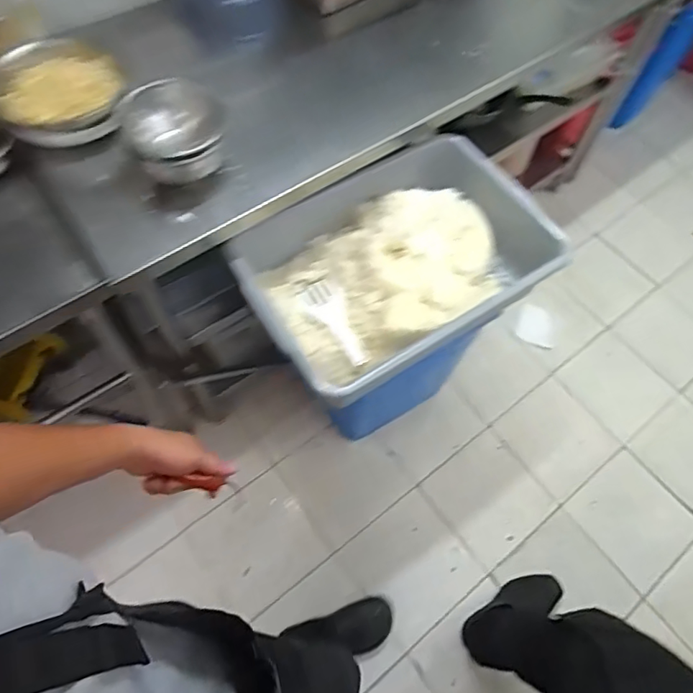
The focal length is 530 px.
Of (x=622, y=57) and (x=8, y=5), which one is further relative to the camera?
(x=622, y=57)

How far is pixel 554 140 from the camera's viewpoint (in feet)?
6.00

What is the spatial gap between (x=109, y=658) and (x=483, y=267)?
101.1 cm

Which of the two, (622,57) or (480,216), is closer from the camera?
(480,216)

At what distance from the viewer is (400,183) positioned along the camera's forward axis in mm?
1151

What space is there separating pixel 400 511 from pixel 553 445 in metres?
0.55

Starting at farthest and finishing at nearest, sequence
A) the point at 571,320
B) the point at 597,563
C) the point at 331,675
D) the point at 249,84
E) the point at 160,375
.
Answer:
the point at 571,320 > the point at 597,563 > the point at 160,375 > the point at 249,84 > the point at 331,675

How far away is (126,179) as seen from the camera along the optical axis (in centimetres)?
99.3

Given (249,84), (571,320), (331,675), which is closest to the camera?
(331,675)

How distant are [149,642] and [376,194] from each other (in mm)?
959

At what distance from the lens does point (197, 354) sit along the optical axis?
1274 millimetres

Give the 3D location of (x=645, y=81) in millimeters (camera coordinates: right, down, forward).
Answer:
(1222, -1084, 2090)

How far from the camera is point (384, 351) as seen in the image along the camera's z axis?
1.03 meters

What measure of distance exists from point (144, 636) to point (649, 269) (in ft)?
6.95

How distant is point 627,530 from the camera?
4.960 ft

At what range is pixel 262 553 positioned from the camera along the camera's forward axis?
1499 millimetres

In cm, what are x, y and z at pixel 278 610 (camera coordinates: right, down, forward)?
(-17.8, 69.1, 141.6)

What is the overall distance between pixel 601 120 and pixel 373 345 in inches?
55.43

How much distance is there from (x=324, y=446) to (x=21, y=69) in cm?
118.2

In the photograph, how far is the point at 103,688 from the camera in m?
0.29

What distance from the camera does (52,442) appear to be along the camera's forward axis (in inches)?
23.03

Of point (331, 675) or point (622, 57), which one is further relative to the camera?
point (622, 57)

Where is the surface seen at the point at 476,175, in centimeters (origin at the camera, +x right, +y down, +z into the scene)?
(29.7, -39.1, 117.6)
